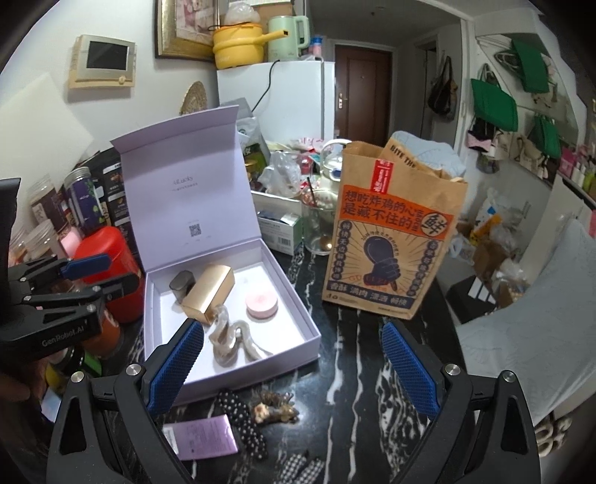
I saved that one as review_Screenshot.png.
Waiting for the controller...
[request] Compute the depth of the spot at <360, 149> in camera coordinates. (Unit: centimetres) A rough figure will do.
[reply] 26 cm
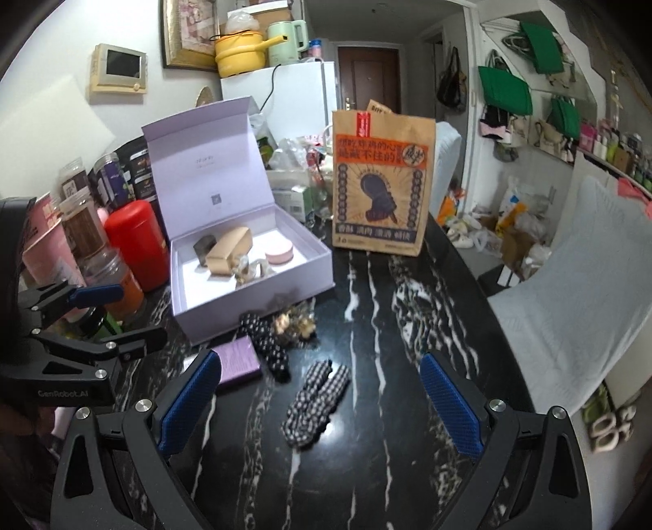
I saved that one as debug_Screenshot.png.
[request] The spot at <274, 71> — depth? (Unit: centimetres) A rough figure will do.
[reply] 79 cm
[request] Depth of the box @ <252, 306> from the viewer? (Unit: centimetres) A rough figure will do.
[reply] 31 cm
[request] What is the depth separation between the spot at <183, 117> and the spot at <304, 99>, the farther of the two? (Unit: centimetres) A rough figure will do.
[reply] 52 cm
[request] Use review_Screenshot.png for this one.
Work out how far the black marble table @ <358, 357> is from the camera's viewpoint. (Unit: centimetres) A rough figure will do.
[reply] 29 cm
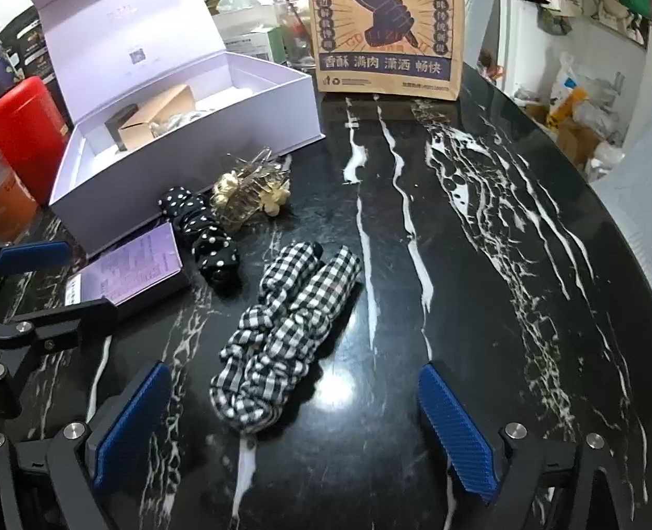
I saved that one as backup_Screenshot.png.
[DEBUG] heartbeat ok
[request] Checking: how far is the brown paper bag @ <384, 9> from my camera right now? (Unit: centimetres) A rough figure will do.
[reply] 23 cm
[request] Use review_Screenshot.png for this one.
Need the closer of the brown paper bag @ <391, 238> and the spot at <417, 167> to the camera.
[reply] the spot at <417, 167>
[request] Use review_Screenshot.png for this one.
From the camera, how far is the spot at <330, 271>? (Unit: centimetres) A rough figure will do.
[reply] 32 cm
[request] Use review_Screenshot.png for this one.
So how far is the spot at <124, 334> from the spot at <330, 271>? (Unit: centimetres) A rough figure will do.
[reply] 37 cm
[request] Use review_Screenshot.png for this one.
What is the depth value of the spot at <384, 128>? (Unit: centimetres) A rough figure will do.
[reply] 314 cm
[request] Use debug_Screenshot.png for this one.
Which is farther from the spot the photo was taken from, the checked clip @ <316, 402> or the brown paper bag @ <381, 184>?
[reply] the brown paper bag
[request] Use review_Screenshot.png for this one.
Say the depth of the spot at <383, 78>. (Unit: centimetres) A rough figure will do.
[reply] 260 cm
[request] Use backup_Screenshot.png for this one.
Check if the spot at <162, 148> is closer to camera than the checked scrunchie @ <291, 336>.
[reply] no
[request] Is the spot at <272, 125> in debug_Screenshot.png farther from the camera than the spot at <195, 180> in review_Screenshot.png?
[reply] yes
